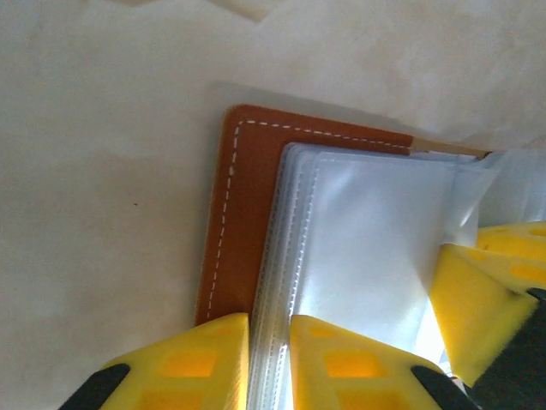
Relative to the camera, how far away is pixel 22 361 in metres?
0.075

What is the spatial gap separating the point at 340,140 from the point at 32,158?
69 millimetres

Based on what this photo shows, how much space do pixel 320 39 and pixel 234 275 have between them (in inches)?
2.49

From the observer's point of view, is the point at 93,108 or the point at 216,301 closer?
the point at 93,108

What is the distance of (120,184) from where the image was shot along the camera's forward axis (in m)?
0.073

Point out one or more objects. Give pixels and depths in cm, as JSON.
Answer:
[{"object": "stitched leather cover", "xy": [243, 196], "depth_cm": 8.2}]

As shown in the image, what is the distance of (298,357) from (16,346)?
0.205ft

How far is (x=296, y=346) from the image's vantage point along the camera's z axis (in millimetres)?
75

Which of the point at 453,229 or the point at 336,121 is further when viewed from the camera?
the point at 453,229

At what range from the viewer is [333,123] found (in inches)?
3.40

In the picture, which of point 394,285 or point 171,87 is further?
point 394,285

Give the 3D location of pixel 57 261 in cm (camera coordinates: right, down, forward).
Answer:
(-4.7, 1.2, 7.2)

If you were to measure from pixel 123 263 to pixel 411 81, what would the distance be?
3.69 inches

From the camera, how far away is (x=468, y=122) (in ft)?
0.383

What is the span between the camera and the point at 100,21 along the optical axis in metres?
0.063

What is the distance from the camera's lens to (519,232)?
12.0 centimetres

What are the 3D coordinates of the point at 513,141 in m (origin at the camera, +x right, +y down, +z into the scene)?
(0.094, -0.025, 0.132)

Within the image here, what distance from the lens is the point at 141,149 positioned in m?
0.073
